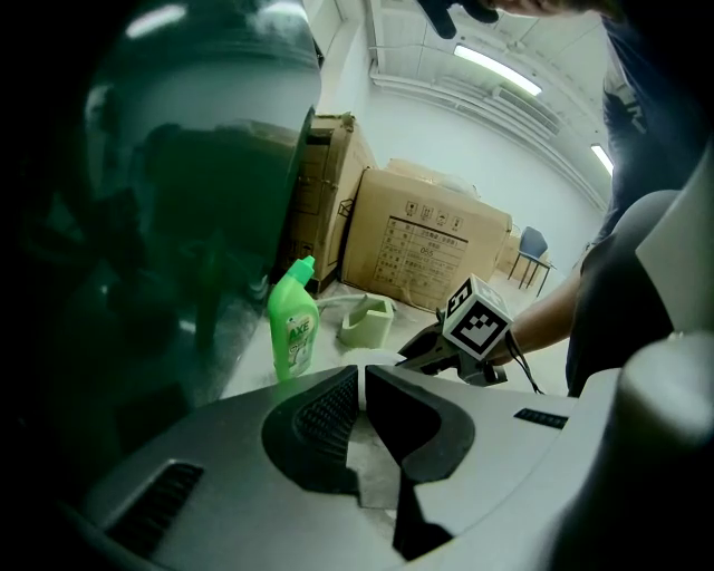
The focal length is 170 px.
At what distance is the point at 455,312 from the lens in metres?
0.19

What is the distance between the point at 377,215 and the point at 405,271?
220 millimetres

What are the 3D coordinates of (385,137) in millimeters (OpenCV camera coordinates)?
(409, -2392, 2190)

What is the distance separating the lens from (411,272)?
0.59 m

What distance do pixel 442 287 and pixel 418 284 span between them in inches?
3.46

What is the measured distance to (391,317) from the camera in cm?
36.8

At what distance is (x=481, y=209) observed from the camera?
448 millimetres

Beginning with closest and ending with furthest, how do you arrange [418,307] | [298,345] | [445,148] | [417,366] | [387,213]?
[417,366] → [298,345] → [387,213] → [418,307] → [445,148]

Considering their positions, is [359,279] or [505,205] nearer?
[359,279]

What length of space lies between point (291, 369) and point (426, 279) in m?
0.52

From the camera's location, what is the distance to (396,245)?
0.57 meters

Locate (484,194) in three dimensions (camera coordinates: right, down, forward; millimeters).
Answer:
(2204, -1610, 2365)

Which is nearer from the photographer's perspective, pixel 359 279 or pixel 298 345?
pixel 298 345

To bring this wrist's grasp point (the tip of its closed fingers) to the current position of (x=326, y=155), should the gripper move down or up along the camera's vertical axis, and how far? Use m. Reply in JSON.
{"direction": "up", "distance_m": 0.388}

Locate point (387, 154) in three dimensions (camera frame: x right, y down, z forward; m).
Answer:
(0.447, -2.131, 2.313)

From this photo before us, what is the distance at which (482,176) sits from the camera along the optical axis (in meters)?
2.24

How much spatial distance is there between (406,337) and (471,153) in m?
3.40

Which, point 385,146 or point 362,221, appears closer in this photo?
point 362,221

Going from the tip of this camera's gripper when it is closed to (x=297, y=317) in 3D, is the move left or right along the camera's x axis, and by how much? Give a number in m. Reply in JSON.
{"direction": "left", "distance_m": 0.096}

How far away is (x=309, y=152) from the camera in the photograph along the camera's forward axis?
0.37m

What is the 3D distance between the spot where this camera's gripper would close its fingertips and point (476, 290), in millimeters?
148

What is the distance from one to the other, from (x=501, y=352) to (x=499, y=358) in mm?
16

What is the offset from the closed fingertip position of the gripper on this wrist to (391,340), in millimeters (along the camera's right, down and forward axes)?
(79, 103, 348)

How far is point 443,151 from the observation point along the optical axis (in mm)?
2182

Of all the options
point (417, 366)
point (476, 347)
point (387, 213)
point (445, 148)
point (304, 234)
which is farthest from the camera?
point (445, 148)

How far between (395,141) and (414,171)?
2.25 m

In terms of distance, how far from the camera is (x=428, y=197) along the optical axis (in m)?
0.47
